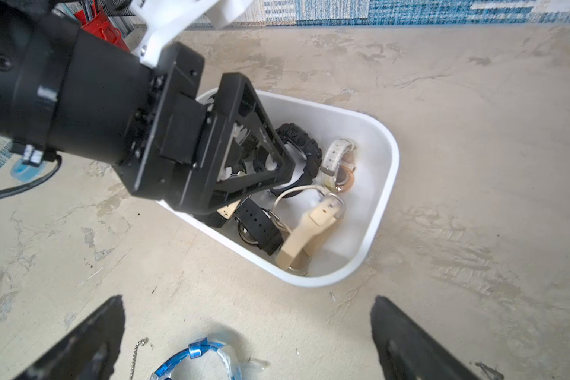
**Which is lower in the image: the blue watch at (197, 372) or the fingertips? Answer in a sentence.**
In the image, the blue watch at (197, 372) appears lower than the fingertips.

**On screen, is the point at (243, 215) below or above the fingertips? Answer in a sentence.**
The point at (243, 215) appears above the fingertips in the 2D image.

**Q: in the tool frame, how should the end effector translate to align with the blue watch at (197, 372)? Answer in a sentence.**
Move 48 mm left and 168 mm down.

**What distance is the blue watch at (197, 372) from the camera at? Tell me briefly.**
Roughly 230 mm from the viewpoint.

